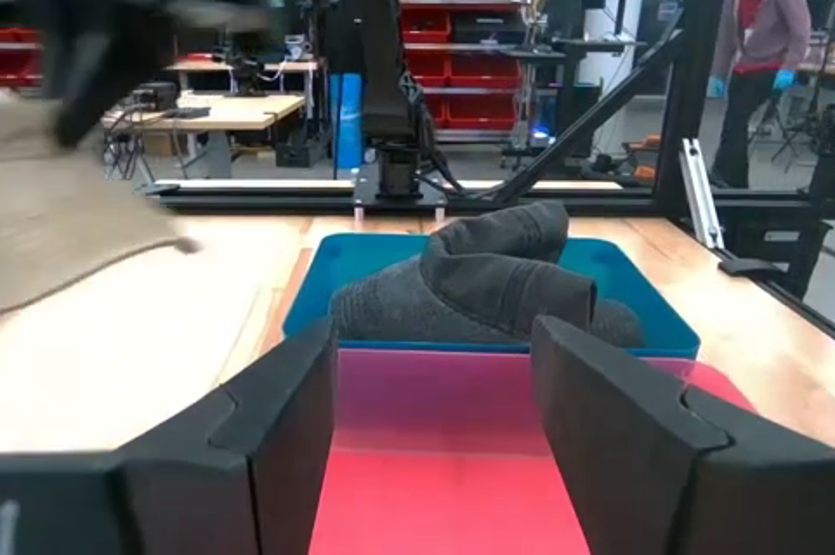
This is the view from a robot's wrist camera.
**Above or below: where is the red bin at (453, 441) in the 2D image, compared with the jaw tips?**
In the 2D image, the red bin at (453, 441) is below the jaw tips.

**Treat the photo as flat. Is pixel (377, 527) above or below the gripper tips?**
Pixel (377, 527) appears below the gripper tips in the photo.

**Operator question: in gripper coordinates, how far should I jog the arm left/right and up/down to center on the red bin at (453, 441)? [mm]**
The gripper should go 31 millimeters right and 176 millimeters down.

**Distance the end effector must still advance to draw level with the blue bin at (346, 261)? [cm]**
About 38.4 centimeters along the axis.

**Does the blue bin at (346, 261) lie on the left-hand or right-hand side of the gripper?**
Hmm, left.

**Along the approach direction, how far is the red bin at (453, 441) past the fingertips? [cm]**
Roughly 19.0 centimeters.

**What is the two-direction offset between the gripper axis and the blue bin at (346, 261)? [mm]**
Shift 49 millimeters left and 132 millimeters down.

